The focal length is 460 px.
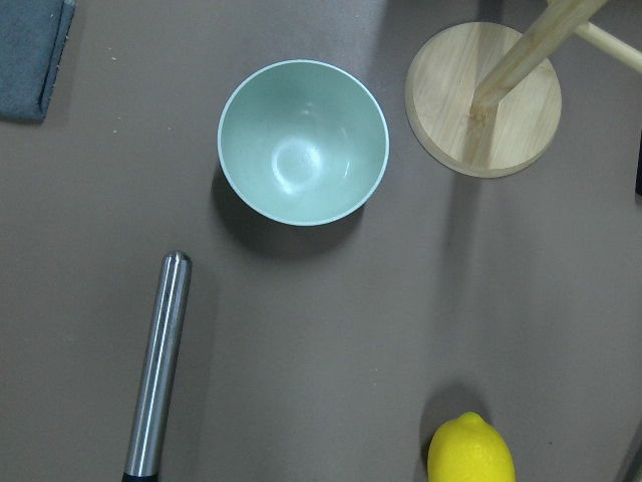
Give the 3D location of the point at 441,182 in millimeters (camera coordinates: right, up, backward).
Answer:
(109, 52, -424)

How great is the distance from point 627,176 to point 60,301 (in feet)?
1.71

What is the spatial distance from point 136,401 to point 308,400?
0.14m

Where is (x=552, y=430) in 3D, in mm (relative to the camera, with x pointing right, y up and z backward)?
(199, -165, -401)

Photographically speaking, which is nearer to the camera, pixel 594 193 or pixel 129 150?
pixel 129 150

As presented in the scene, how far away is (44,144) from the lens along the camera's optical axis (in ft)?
1.31

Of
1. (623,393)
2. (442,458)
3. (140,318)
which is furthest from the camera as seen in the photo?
(623,393)

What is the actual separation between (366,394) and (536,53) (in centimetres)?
29.5

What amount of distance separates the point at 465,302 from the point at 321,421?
161 mm

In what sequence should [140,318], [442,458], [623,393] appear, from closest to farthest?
1. [442,458]
2. [140,318]
3. [623,393]

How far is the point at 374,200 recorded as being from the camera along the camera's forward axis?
0.42 m

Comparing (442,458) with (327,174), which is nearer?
(442,458)

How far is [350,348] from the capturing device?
396mm

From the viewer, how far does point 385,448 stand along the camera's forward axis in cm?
38.7

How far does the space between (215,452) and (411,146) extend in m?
0.31

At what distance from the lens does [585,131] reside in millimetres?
444

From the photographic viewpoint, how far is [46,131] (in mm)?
400

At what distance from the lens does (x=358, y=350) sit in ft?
1.30

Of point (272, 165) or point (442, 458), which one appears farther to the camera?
point (272, 165)

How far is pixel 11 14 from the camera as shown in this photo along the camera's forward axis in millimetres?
402

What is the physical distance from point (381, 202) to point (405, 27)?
0.568 ft

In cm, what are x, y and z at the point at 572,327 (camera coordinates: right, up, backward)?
(22.4, -7.9, -41.5)

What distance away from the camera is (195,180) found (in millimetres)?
405
